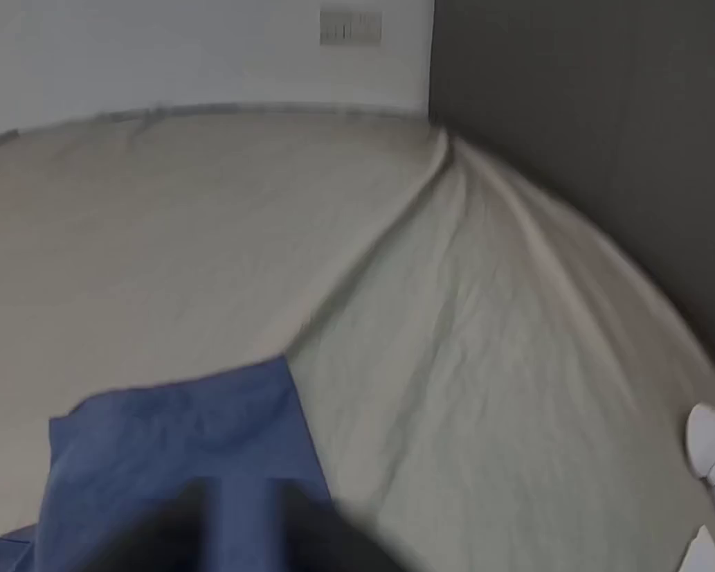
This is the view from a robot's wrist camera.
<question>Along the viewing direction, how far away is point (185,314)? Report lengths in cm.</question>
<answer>I'd estimate 30.0 centimeters.</answer>
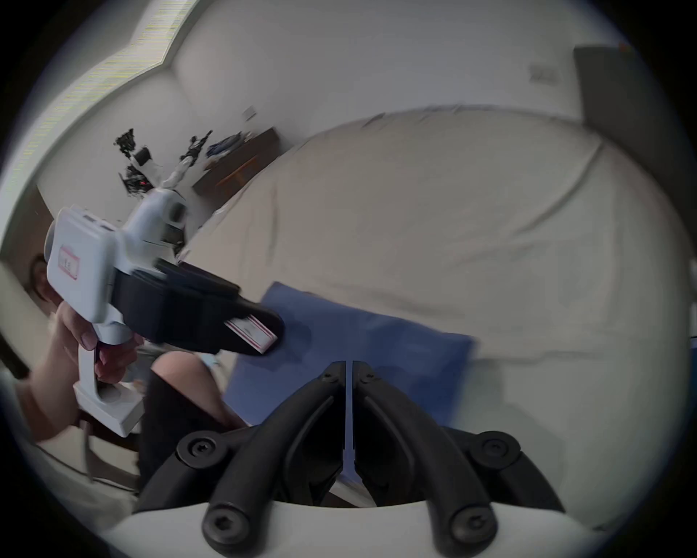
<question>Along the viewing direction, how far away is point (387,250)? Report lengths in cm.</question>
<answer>I'd estimate 26.5 centimeters.</answer>
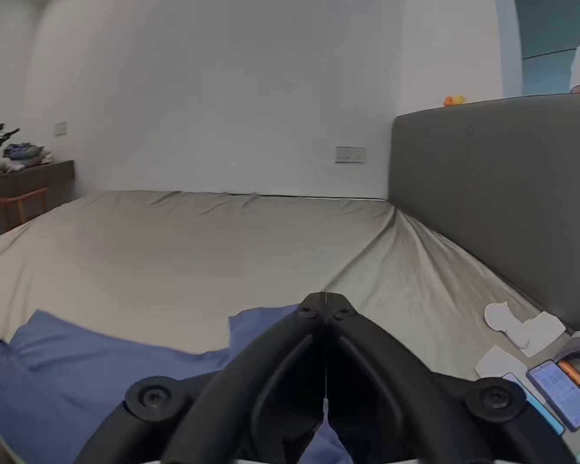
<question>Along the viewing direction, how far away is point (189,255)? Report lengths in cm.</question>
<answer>I'd estimate 70.7 centimeters.</answer>
